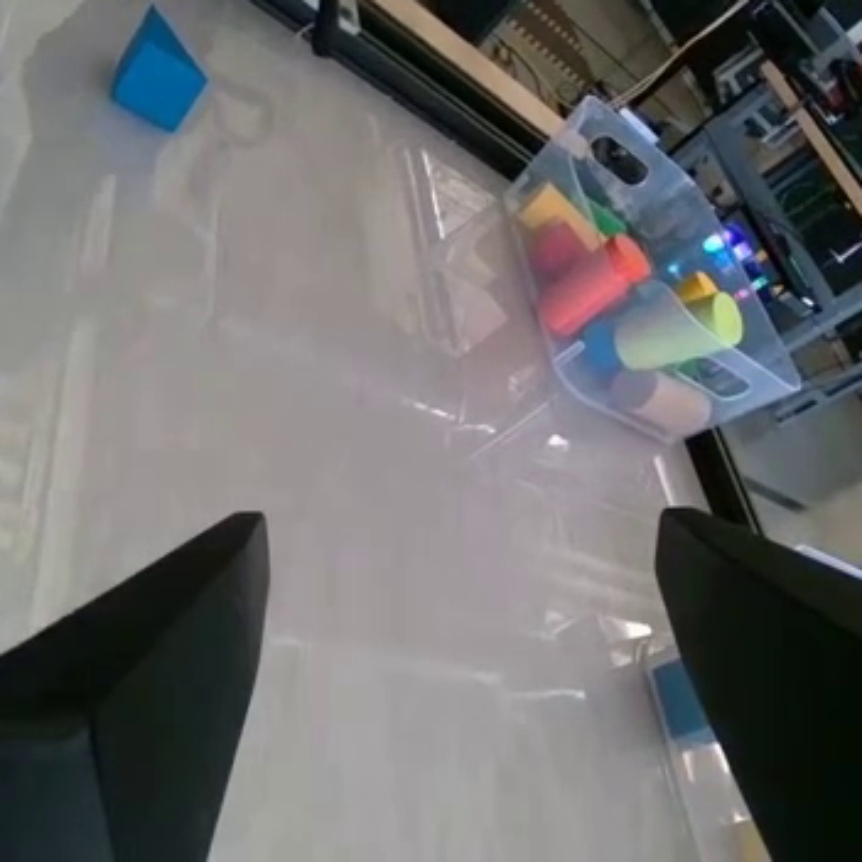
**Is the blue block seen at (158, 79) to the gripper's left or to its right? Tell me briefly.**
From what I can see, left.

**How much do I need to move up or down, in my own frame, to center the gripper on the blue block seen at (158, 79) in centimetres? Tell me briefly.**
7.1 centimeters up in the tool frame.

**Tell me whether the jaws would still fall short of the blue block seen at (158, 79) once pushed 60 centimeters along their axis. True or false?**
False.

